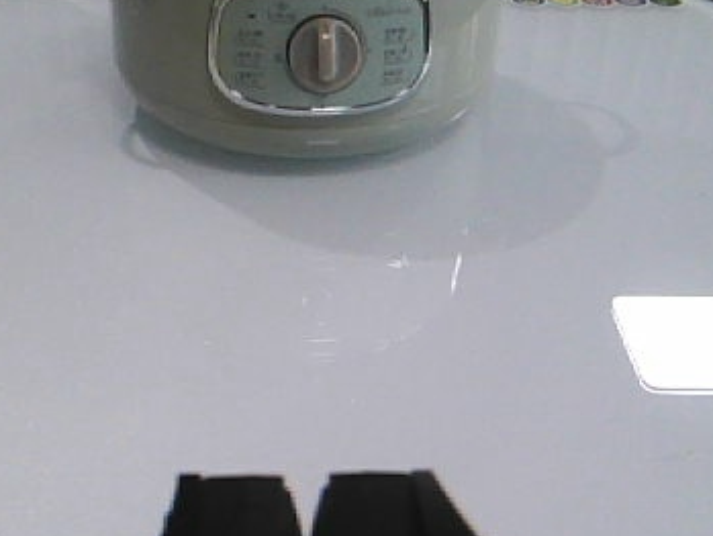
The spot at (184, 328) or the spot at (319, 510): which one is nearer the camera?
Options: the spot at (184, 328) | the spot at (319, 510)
the spot at (319, 510)
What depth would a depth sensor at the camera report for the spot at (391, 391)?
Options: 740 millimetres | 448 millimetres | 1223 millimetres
448 millimetres
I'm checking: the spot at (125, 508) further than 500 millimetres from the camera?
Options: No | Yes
No
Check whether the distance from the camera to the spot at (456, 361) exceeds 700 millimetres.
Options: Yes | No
No
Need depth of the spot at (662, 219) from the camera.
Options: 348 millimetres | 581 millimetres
581 millimetres
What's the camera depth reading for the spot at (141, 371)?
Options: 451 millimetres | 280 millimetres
451 millimetres
